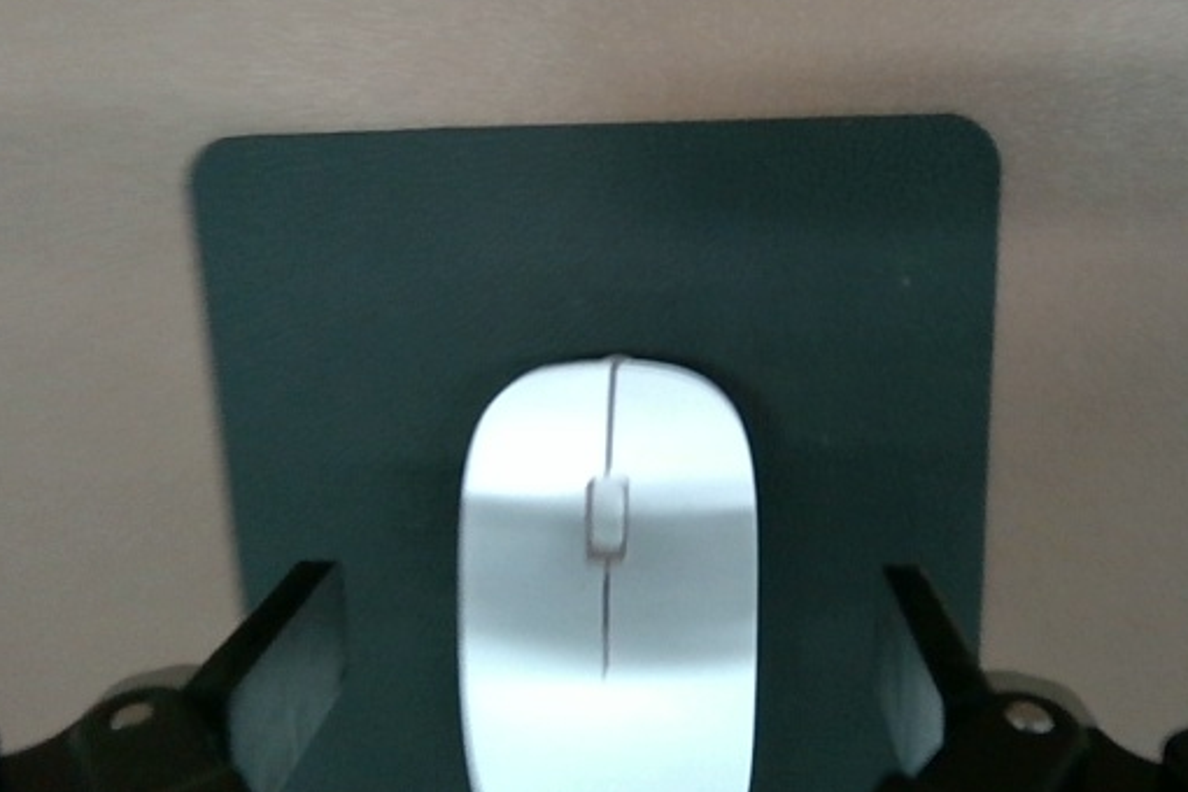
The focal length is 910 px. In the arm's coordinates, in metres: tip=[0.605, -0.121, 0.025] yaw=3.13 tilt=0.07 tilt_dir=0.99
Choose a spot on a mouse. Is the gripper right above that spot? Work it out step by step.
Mouse: at (609, 585)
Going straight down, the gripper lands at: (612, 601)
Offset right in the picture ≈ -0.001 m
Offset up in the picture ≈ 0.003 m
Picture right, in the arm's axes = (cos(yaw), sin(yaw)) = (cos(3.13), sin(3.13)) = (-1.000, 0.012)
Picture up, in the arm's axes = (-sin(yaw), cos(yaw)) = (-0.012, -1.000)
Move = offset right × picture right + offset up × picture up = -0.001 × (-1.000, 0.012) + 0.003 × (-0.012, -1.000) = (0.001, -0.003) m
New position = tip + move = (0.605, -0.121) + (0.001, -0.003) = (0.606, -0.124) m
Distance to move = √(0.001² + (-0.003)²) = 0.003 m
Lined up (within 0.02 m)? 0.003 < 0.02, so yes
